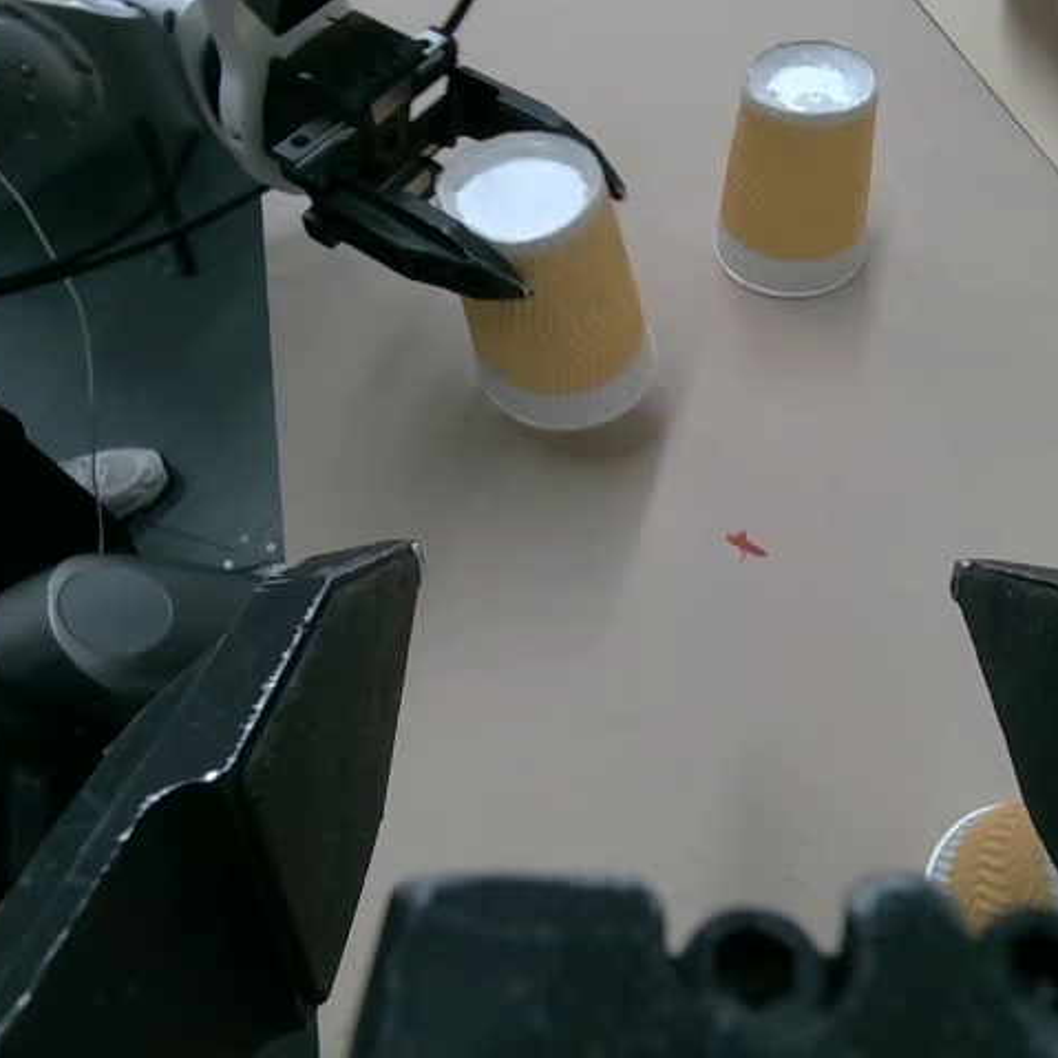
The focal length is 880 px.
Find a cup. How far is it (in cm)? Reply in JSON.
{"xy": [789, 239], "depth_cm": 37.2}
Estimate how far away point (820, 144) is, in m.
0.34
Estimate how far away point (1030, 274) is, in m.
0.40
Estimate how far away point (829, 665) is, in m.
0.31
